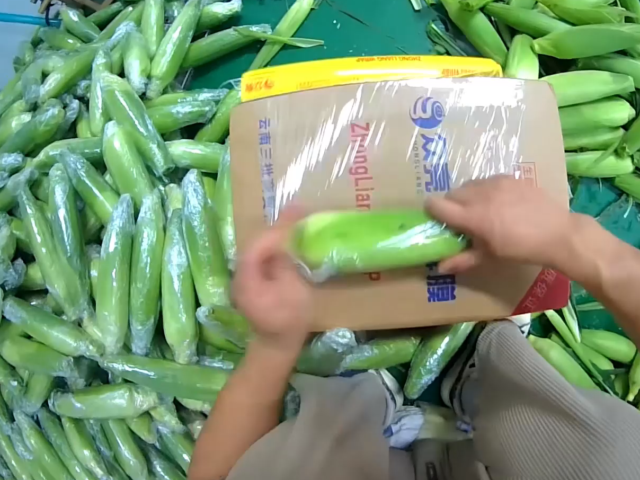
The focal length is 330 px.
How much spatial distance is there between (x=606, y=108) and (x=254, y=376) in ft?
2.21

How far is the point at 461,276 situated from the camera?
35.2 centimetres

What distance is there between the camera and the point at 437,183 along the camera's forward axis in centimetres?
35.1

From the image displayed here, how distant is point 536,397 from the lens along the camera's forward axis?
0.23 m

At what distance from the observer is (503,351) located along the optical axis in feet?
1.04

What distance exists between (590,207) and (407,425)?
54.3cm

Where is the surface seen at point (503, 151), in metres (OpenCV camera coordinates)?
(0.210, -0.105, 0.327)

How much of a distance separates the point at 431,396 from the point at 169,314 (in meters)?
0.50

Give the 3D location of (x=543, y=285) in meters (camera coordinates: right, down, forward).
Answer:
(0.271, 0.057, 0.329)

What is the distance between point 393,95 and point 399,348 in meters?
0.38

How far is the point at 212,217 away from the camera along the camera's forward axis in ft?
1.53

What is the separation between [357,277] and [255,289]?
148 millimetres

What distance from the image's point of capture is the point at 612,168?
41.3cm

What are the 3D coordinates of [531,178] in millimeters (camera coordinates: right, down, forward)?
(246, -75, 322)

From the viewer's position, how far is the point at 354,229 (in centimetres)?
31.1

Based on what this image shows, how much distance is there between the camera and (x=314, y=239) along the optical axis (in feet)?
1.03

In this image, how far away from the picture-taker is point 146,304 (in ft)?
1.43
